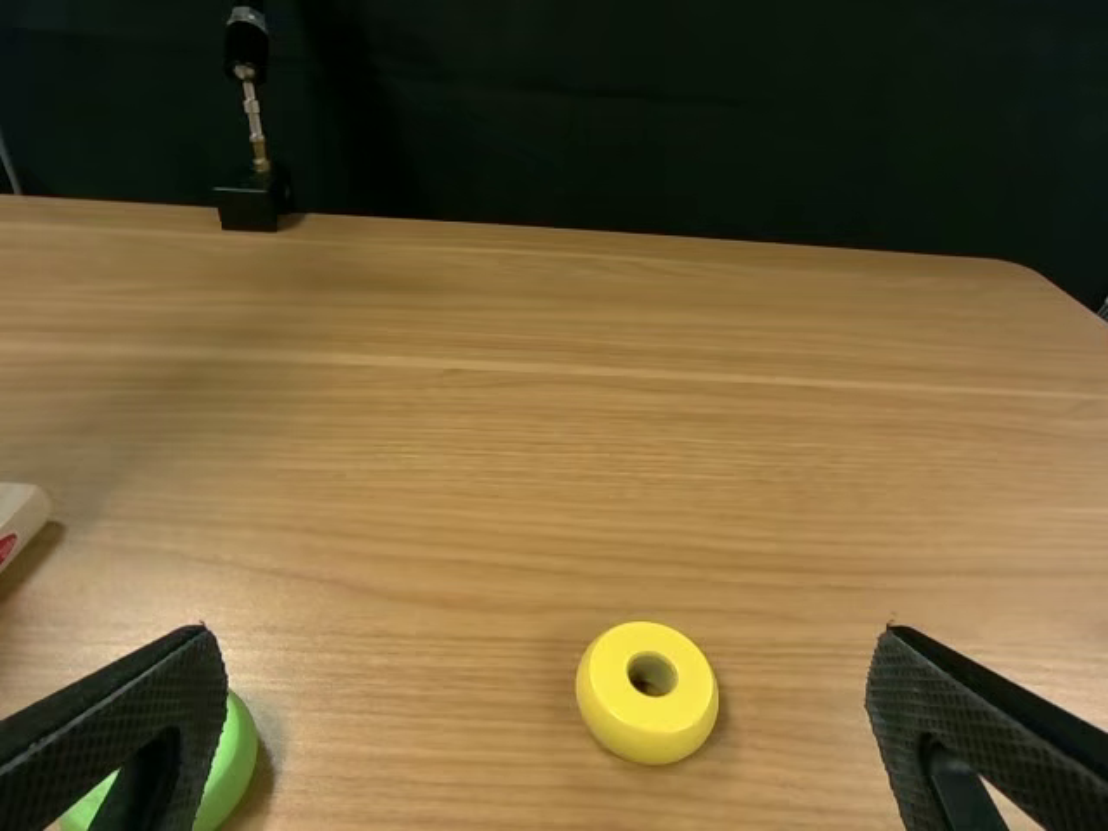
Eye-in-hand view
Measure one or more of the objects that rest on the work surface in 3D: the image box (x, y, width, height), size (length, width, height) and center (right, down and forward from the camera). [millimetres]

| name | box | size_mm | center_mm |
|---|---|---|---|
| yellow ring | [577, 622, 141, 143] | [45, 44, 22] | [30, 99, 233] |

